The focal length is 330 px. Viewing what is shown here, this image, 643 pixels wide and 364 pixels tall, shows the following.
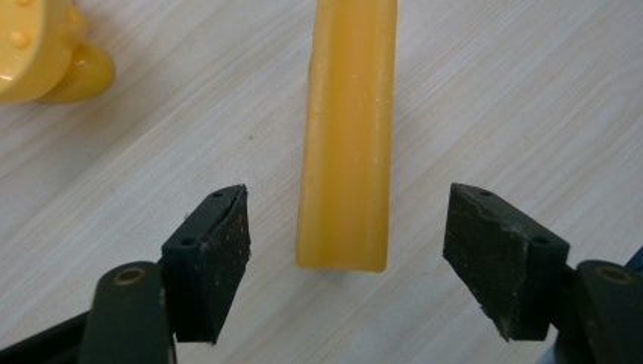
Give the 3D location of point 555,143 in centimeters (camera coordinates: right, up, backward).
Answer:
(13.3, 2.2, -18.5)

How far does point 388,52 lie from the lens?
0.117 m

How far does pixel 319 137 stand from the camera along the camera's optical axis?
4.43 inches

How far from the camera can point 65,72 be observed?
14.6cm

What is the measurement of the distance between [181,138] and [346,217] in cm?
10.9

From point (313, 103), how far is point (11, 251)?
6.52 inches

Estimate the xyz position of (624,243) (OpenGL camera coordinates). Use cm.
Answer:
(16.5, -3.3, -17.8)

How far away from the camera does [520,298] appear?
0.229 ft

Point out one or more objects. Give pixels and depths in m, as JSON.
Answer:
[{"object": "block", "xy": [349, 128], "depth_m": 0.111}]

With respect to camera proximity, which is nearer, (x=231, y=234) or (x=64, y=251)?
(x=231, y=234)

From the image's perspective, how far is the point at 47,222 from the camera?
0.531ft

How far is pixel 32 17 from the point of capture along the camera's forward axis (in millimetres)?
121

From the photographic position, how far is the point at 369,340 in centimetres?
16.2

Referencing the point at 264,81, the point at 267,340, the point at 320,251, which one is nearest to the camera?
the point at 320,251

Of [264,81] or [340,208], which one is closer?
[340,208]

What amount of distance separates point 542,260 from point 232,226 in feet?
0.232

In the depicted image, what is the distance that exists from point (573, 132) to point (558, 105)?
0.058 feet

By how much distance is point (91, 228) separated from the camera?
0.163 metres
